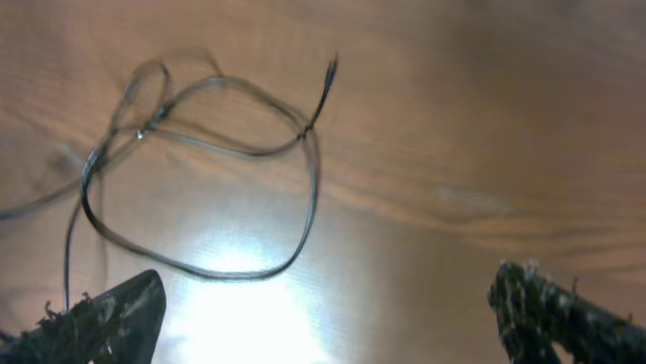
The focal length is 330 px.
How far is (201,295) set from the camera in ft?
1.26

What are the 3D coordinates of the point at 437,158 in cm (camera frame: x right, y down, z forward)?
(12.8, -2.4, 35.6)

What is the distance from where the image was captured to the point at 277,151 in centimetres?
36.9

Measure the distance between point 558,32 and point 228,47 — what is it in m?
0.35

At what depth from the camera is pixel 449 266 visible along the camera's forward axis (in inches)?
14.23

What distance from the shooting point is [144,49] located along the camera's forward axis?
37.3cm

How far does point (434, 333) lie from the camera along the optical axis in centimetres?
36.7

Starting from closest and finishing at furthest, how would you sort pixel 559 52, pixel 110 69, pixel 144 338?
pixel 144 338 → pixel 559 52 → pixel 110 69

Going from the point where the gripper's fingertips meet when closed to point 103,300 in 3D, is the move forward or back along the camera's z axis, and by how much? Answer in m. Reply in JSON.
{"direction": "back", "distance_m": 0.022}

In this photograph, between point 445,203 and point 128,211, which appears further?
point 128,211

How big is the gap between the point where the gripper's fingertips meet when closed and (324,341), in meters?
0.32

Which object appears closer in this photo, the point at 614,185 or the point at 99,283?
the point at 614,185

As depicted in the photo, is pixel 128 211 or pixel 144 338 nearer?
pixel 144 338

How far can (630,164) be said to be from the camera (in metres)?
0.34

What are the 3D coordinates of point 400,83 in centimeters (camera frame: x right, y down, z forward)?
(8.7, -10.5, 35.5)

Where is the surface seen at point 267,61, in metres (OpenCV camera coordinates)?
(-0.058, -0.133, 0.364)

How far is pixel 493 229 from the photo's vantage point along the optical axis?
1.168 feet

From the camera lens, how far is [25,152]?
390 millimetres

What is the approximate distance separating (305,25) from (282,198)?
193 millimetres

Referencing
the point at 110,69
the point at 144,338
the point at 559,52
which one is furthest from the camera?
the point at 110,69

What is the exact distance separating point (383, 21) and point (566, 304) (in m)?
0.35

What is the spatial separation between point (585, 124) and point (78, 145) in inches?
22.45

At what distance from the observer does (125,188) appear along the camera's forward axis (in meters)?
0.38

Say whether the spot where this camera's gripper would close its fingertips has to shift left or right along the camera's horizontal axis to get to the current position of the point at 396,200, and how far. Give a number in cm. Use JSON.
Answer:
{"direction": "right", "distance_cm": 8.4}

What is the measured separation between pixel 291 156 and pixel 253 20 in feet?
0.51

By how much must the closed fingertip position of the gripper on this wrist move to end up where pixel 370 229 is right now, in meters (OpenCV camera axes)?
(0.057, 0.019, 0.271)

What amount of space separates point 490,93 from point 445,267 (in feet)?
0.64
